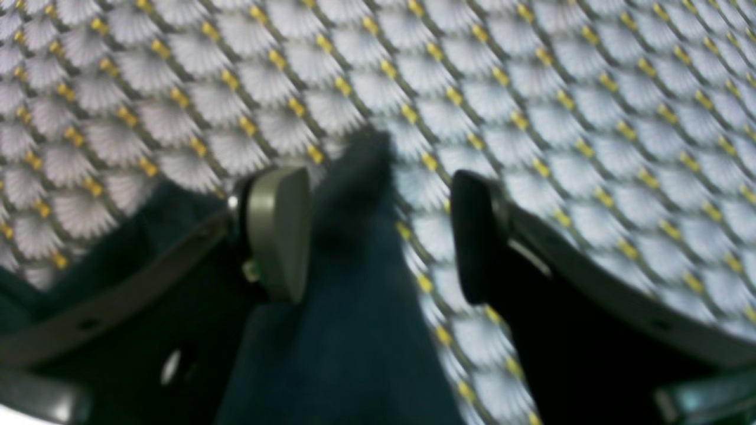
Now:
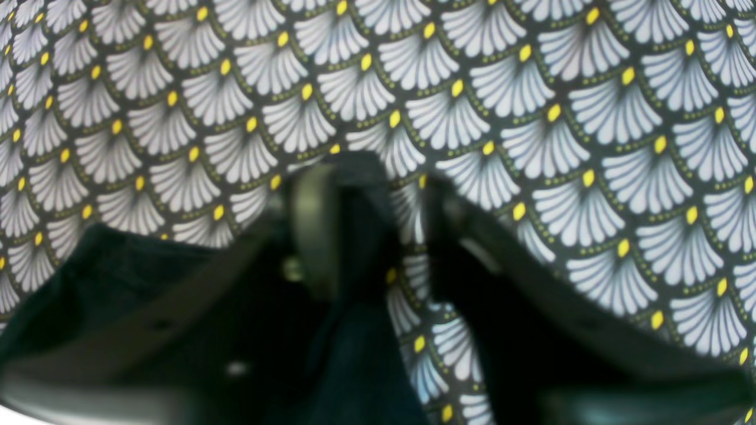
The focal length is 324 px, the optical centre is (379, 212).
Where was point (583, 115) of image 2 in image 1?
[541, 125]
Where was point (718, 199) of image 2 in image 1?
[623, 188]
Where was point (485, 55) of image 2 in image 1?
[477, 77]
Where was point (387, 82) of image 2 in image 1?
[406, 88]
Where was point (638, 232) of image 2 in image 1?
[573, 207]
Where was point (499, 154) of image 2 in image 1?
[484, 148]
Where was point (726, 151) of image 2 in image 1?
[629, 157]
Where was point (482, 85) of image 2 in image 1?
[474, 97]
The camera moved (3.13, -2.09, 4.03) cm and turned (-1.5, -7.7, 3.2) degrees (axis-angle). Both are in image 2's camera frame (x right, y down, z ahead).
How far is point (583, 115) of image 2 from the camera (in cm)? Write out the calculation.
In image 1: (541, 125)
Lens distortion: small
Without the rotation = (541, 125) rotated by (1.5, 7.7, -3.2) degrees = (595, 97)
Parallax in y = 97 - 115 = -18 px
Pixels from centre = 97 - 212 = -115 px
Depth = (focal length · move down - pixels from centre · move ahead) / parallax = (324 · (-2.09) - (-115) · 4.03) / (-18) = (-677.16 - (-463.45)) / (-18) = -213.71 / (-18) = 11.9 cm
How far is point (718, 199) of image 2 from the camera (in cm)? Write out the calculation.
In image 1: (623, 188)
Lens distortion: small
Without the rotation = (623, 188) rotated by (1.5, 7.7, -3.2) degrees = (698, 159)
Parallax in y = 159 - 199 = -40 px
Pixels from centre = 159 - 212 = -53 px
Depth = (focal length · move down - pixels from centre · move ahead) / parallax = (324 · (-2.09) - (-53) · 4.03) / (-40) = (-677.16 - (-213.59)) / (-40) = -463.57 / (-40) = 11.6 cm
